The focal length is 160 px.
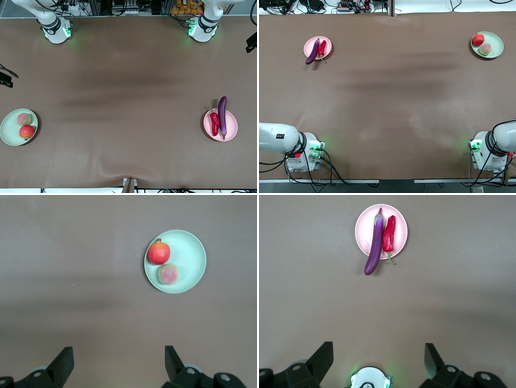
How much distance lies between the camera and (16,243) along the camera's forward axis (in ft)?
1.853

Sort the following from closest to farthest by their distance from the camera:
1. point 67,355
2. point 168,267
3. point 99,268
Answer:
point 67,355 < point 168,267 < point 99,268

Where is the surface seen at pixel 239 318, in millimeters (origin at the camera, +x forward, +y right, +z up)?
(633, 452, -111)

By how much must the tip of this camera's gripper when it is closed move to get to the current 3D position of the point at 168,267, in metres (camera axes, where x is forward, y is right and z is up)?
(0.384, 0.149, 0.146)

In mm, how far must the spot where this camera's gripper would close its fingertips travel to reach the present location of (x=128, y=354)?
535

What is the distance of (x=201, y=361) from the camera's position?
26.34 inches

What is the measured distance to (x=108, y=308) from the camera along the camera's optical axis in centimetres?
61.8

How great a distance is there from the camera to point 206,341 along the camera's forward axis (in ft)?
2.134

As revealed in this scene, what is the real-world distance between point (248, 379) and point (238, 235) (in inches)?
24.38

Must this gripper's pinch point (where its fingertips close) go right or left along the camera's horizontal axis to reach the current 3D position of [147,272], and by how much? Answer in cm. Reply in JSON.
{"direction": "right", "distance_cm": 7.8}

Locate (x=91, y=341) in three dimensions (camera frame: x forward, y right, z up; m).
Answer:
(0.645, -0.157, -0.207)

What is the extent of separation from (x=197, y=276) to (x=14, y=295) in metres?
0.711

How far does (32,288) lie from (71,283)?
154 millimetres

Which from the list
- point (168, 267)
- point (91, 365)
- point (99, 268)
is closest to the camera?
point (168, 267)

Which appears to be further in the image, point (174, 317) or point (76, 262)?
point (174, 317)

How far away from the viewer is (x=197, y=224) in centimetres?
56.1

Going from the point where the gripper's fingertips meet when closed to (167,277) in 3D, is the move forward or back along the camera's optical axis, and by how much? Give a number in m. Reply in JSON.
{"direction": "forward", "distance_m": 0.378}

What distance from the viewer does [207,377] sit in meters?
0.105

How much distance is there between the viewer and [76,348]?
650 millimetres

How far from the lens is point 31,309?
0.614 metres

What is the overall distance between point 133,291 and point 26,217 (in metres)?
0.470

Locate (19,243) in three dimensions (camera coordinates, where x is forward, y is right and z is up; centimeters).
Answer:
(56.5, -40.3, 17.9)

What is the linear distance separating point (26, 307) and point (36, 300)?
5.0 centimetres

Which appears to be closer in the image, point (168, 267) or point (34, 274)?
point (168, 267)

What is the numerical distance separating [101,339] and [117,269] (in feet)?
0.962

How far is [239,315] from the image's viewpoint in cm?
63.0
